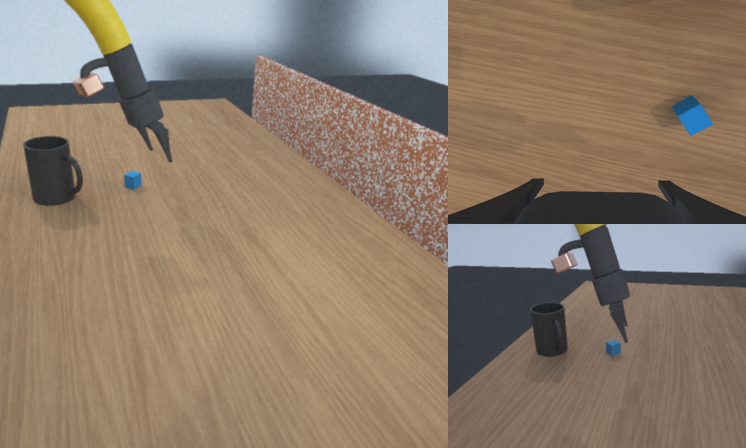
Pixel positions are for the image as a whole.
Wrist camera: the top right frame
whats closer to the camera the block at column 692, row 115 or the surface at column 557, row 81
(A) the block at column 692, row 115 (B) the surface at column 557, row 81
(A)
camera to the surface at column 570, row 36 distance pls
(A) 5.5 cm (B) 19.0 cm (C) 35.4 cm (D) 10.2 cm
(B)
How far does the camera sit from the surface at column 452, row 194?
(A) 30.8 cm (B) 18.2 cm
(A)
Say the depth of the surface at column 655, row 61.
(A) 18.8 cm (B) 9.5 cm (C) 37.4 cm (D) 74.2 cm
(A)
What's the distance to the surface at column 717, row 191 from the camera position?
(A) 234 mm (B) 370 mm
(A)
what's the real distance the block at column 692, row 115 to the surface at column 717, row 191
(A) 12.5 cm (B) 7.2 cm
(A)
